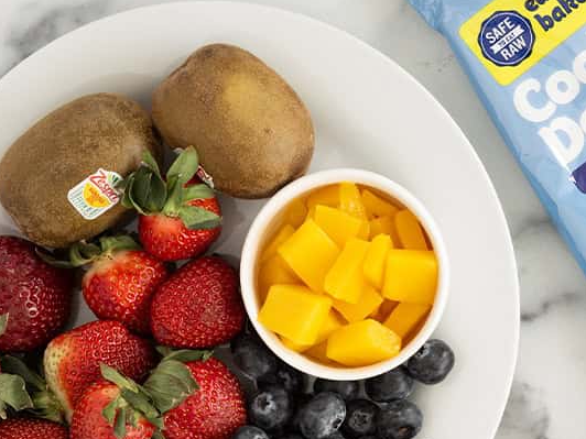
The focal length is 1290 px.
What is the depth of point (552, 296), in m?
0.578
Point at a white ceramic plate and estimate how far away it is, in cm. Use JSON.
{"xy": [353, 139], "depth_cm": 53.9}
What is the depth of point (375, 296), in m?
0.506
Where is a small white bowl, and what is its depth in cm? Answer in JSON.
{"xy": [266, 232], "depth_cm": 51.2}
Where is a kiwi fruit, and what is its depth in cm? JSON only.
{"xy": [235, 120], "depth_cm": 49.2}
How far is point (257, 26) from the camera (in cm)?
52.2
